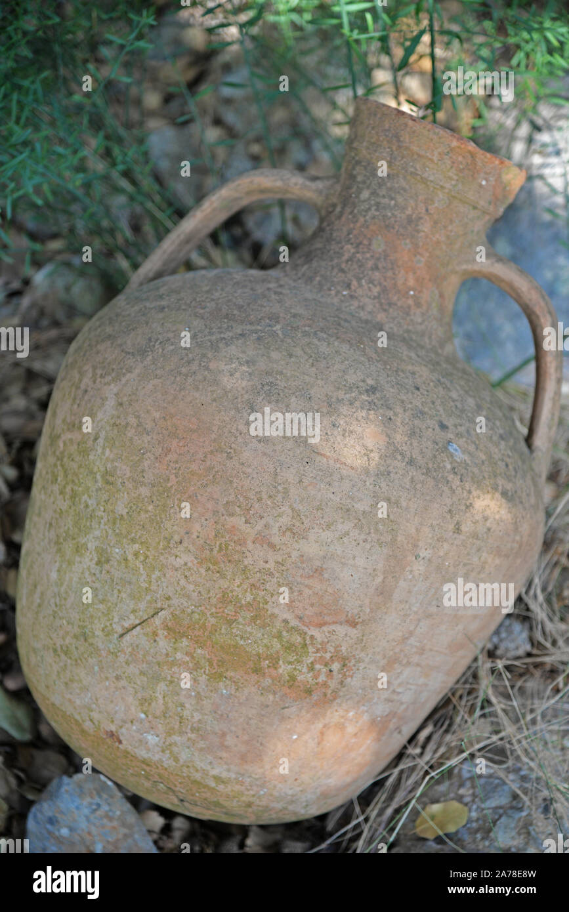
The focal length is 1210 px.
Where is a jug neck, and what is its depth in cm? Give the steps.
Pixel: (405, 221)
Endpoints: (367, 315), (442, 128)
Size in pixels = sqrt((442 - 367)^2 + (315 - 128)^2) = 201 px
Physical size ≈ 11.6 cm
Distance = focal length * physical size / size in pixels = 1210 * 11.6 / 201 = 69.8 cm
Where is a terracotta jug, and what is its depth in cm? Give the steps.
Pixel: (285, 493)
Endpoints: (154, 799), (444, 131)
Size in pixels = sqrt((444 - 154)^2 + (799 - 131)^2) = 728 px
Physical size ≈ 38.8 cm
Distance = focal length * physical size / size in pixels = 1210 * 38.8 / 728 = 64.5 cm
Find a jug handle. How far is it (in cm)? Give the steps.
Pixel: (543, 358)
Endpoints: (485, 242), (543, 481)
Size in pixels = sqrt((543 - 485)^2 + (481 - 242)^2) = 246 px
Physical size ≈ 14.8 cm
Distance = focal length * physical size / size in pixels = 1210 * 14.8 / 246 = 72.8 cm
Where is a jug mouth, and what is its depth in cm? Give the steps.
Pixel: (434, 156)
Endpoints: (352, 119), (516, 192)
Size in pixels = sqrt((516 - 352)^2 + (192 - 119)^2) = 180 px
Physical size ≈ 10.2 cm
Distance = focal length * physical size / size in pixels = 1210 * 10.2 / 180 = 68.6 cm
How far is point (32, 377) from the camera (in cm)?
90.7
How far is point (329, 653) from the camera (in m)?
0.63
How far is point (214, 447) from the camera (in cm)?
62.0
